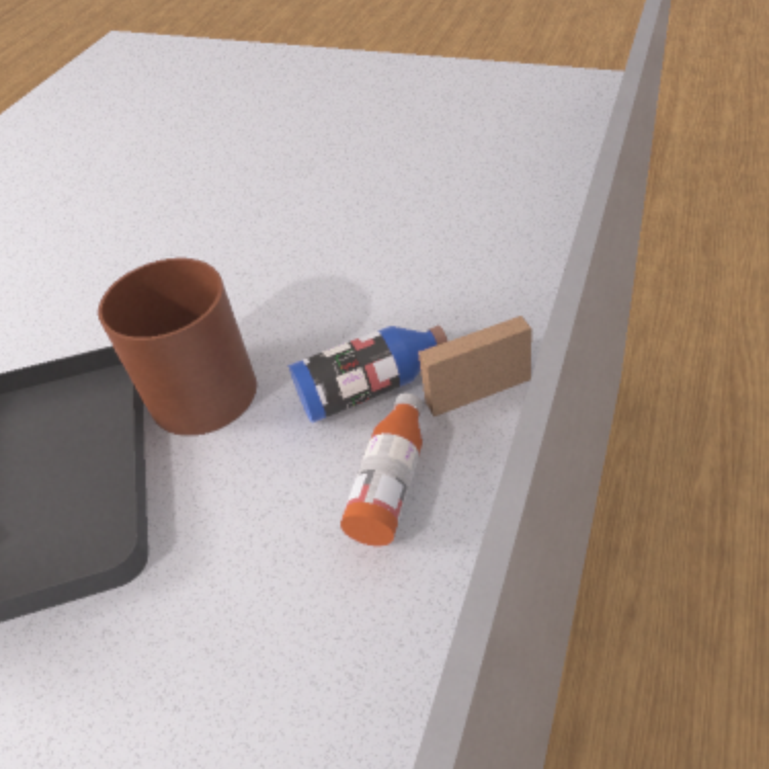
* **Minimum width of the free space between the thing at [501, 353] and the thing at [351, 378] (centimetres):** 1.8 centimetres
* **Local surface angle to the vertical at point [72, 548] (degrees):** 90°
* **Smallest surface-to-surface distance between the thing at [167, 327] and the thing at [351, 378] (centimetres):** 4.8 centimetres
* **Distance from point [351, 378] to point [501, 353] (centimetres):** 16.3 centimetres
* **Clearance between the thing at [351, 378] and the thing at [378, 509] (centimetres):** 2.1 centimetres
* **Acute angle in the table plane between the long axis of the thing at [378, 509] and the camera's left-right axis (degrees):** 74°
